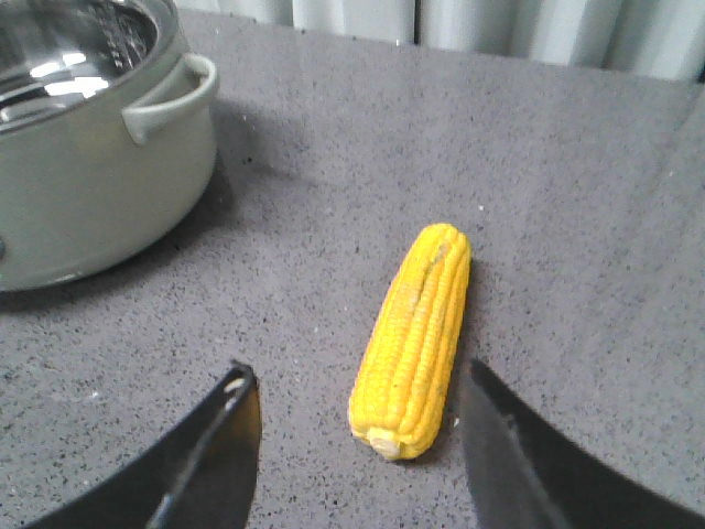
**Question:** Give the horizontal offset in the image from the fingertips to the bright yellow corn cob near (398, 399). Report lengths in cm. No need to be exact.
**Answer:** 2 right

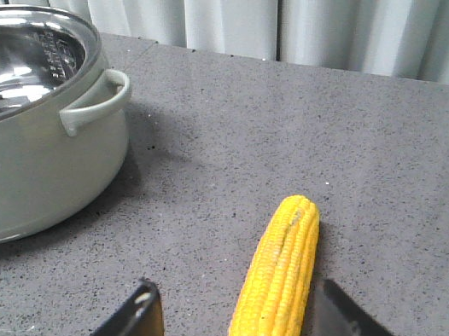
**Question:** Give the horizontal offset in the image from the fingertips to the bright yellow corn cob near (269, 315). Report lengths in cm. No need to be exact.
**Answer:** 2 right

